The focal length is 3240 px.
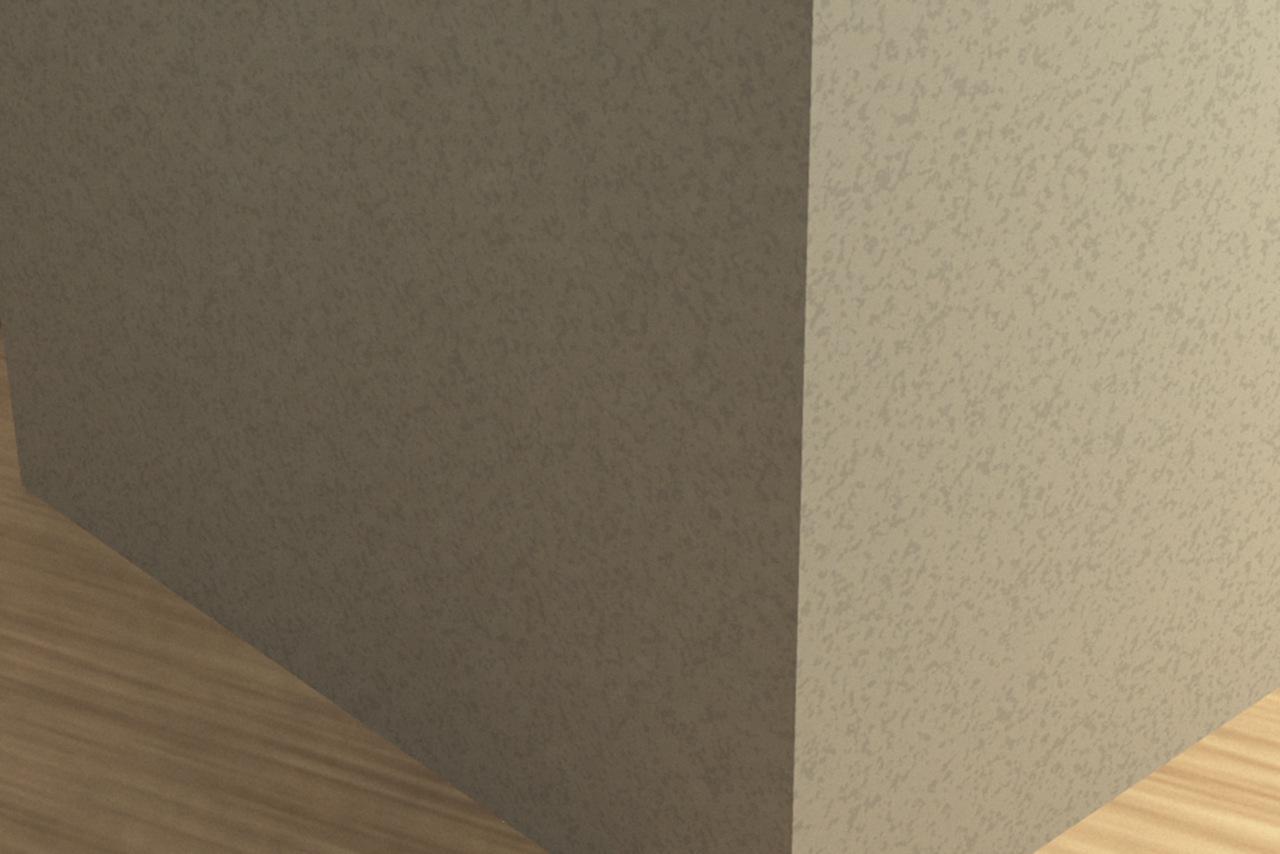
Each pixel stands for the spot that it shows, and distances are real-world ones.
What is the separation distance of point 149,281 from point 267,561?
66 millimetres

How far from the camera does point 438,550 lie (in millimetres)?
654

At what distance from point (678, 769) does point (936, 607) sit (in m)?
0.06

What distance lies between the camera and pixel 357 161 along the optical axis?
623mm

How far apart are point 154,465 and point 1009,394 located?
0.23 meters

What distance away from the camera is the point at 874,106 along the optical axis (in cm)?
53.2

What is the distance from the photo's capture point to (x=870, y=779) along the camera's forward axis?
61.1cm

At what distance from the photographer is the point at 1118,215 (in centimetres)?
59.5

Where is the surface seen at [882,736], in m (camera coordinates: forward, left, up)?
(0.608, -0.046, -0.058)

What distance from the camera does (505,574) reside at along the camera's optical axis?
0.64 metres

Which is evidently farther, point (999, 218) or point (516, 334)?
point (516, 334)

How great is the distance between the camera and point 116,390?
2.396 ft

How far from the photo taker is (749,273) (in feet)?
1.80

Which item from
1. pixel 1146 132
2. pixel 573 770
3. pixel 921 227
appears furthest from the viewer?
pixel 573 770

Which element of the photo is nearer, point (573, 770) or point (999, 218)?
point (999, 218)

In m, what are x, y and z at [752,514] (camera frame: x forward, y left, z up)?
(0.572, -0.020, -0.015)

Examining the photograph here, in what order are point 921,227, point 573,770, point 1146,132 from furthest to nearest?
1. point 573,770
2. point 1146,132
3. point 921,227

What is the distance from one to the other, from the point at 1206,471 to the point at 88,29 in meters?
0.25

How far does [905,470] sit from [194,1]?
0.18m

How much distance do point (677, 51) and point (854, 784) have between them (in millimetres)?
150

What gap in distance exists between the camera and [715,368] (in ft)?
1.85

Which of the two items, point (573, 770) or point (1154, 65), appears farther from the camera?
point (573, 770)

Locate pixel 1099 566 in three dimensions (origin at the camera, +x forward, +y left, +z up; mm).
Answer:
(639, -91, -28)
